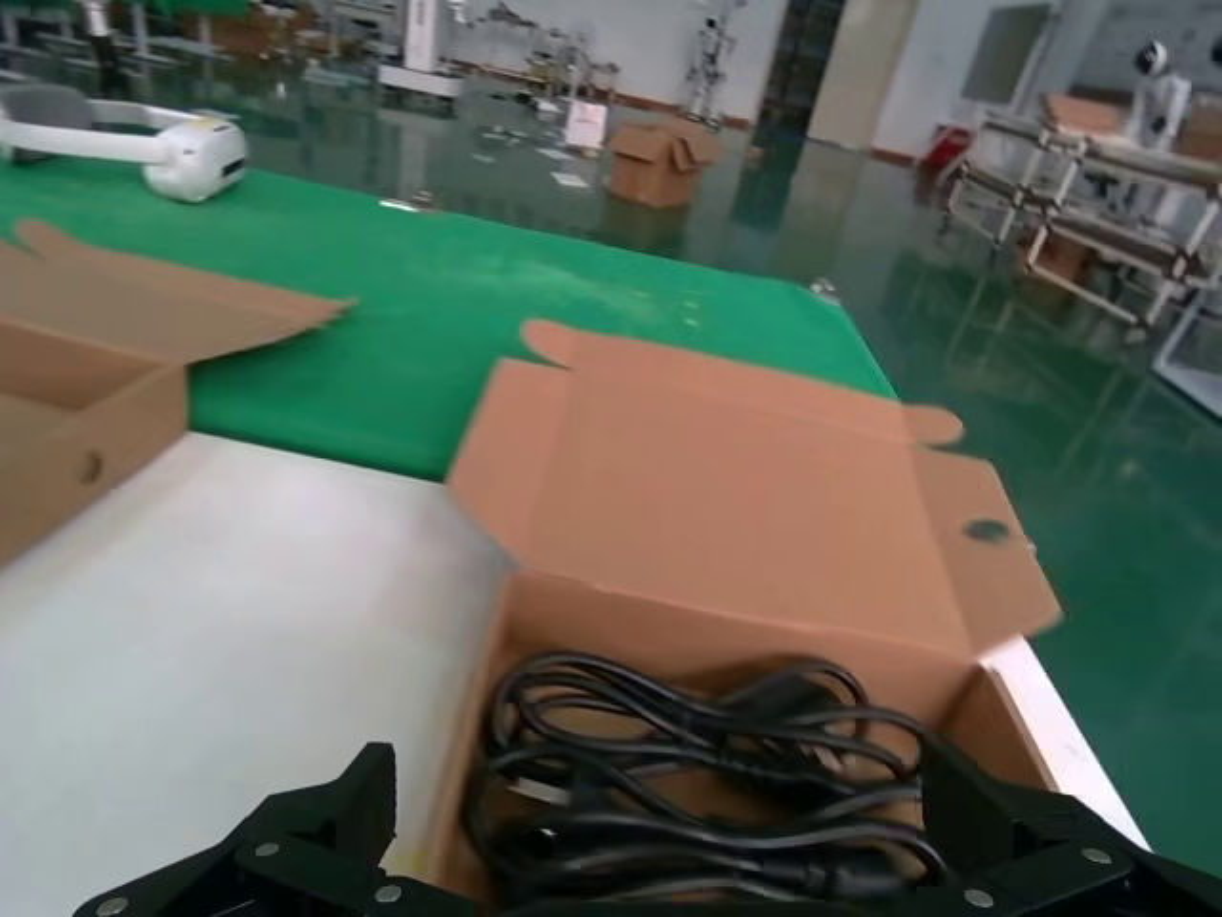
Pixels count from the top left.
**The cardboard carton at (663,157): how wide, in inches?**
19.8 in

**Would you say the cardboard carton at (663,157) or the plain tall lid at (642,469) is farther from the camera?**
the cardboard carton

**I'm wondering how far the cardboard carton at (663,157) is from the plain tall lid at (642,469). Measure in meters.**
3.402 m

